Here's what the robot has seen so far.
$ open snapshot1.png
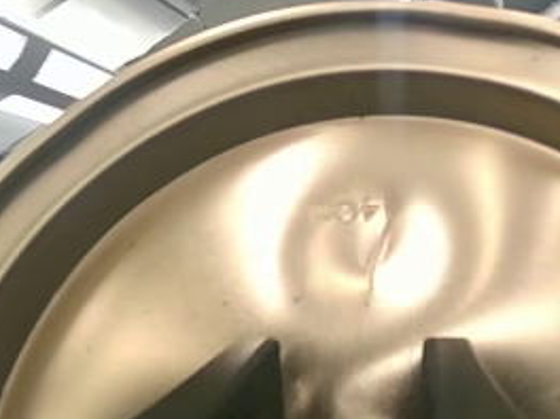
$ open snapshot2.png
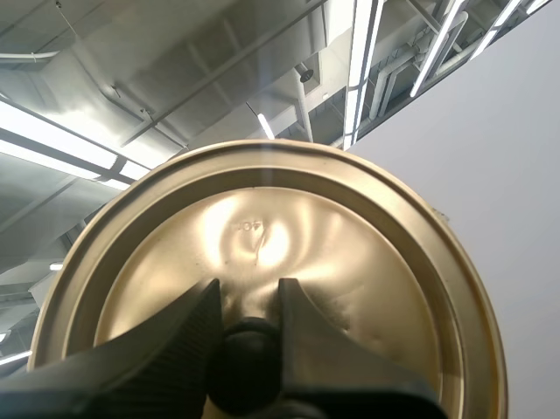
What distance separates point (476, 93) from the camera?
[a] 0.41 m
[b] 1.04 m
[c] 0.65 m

[a]

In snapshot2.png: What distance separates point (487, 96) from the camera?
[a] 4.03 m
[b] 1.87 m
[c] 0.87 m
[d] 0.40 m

[d]

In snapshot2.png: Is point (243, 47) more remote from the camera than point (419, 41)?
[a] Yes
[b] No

[b]

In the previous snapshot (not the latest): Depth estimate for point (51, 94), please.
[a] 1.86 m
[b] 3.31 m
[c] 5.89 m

[a]

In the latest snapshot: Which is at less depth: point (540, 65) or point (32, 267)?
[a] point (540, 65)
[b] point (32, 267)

[a]

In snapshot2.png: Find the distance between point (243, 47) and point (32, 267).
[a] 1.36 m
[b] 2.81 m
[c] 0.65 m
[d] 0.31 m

[b]

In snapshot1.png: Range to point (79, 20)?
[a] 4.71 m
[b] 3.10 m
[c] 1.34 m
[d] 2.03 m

[d]

